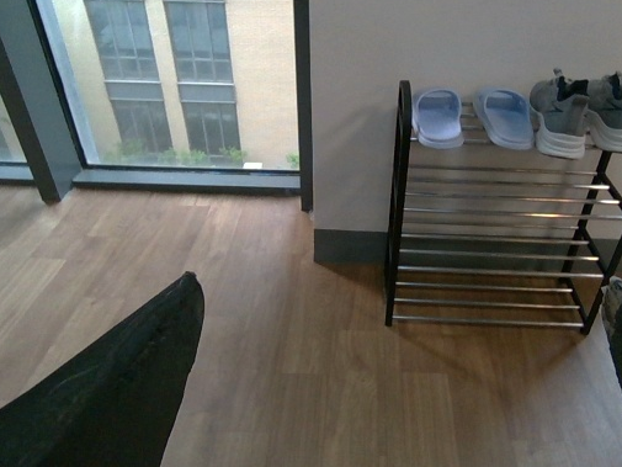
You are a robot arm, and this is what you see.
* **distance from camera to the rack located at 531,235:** 125.8 cm
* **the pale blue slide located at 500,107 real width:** 9.3 cm
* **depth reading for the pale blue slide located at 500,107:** 98.0 cm
